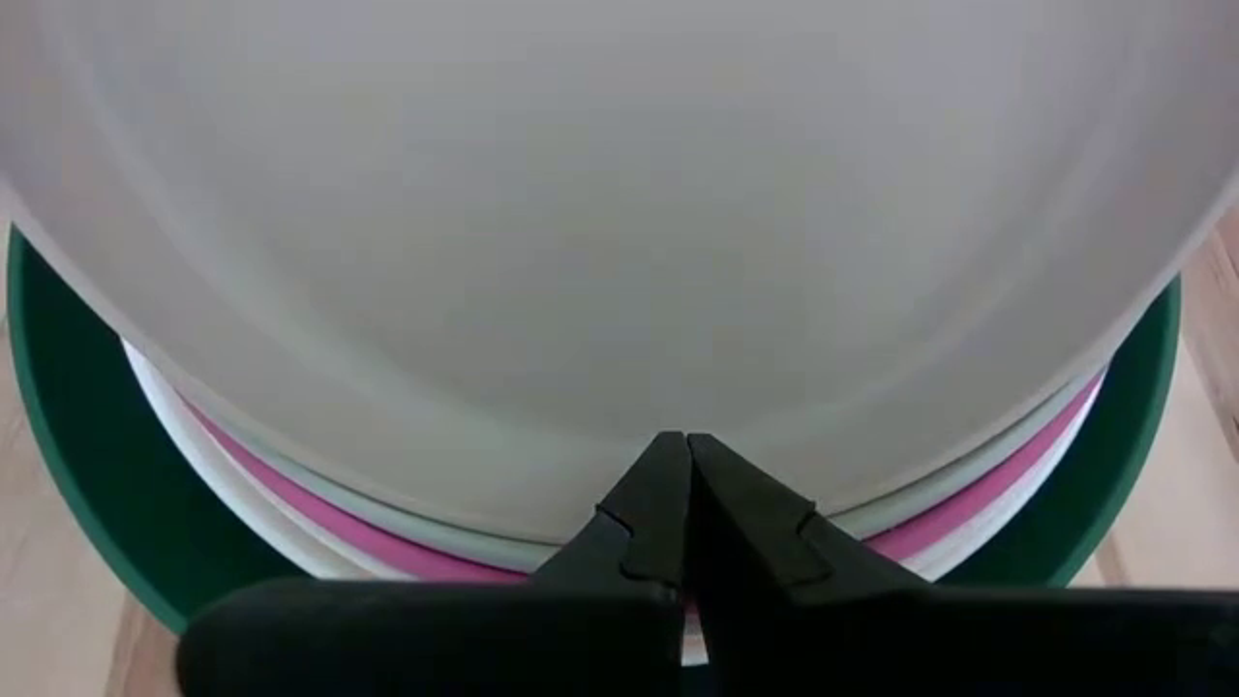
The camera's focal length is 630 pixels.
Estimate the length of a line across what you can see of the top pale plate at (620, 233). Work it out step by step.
Actual size ≈ 17.2 cm
Edge pixels: (72, 288), (1162, 288)
Apparent size = 1162 - 72 = 1090 px
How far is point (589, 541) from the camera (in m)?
0.067
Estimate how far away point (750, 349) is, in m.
0.121
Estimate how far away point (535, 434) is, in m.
0.116
